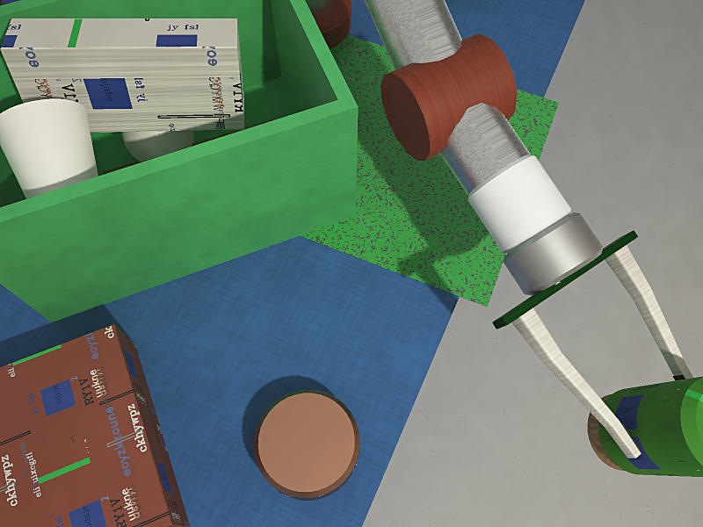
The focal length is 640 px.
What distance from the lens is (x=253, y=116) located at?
0.676 meters

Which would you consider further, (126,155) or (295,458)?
(126,155)

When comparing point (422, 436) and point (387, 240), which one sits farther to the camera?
point (422, 436)

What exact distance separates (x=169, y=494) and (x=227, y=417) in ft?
0.276

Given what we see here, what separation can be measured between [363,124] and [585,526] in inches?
31.76

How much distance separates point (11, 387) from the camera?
1.643 feet

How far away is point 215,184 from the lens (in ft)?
1.614

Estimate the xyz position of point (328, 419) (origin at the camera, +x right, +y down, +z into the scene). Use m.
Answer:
(-0.019, 0.126, 0.515)

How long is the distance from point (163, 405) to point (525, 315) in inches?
12.54

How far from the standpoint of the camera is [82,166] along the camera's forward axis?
0.486 meters

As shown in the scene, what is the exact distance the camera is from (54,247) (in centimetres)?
48.4

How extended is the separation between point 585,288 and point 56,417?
102.5 cm

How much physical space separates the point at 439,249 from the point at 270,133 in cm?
22.4

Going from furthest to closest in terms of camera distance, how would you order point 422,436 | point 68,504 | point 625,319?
point 625,319 → point 422,436 → point 68,504

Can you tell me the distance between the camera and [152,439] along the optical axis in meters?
0.500

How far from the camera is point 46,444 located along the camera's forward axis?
483 mm

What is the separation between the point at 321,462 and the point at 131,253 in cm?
23.2

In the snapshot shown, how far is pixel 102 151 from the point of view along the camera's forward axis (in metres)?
0.657

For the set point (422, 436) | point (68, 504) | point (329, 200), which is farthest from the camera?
point (422, 436)

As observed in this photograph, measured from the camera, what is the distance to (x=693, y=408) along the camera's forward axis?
0.392 meters

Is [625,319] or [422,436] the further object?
[625,319]

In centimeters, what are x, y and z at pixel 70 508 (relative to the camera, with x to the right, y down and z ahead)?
(-20.4, 17.9, 46.4)

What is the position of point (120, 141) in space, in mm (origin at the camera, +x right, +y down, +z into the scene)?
(-239, -126, 662)
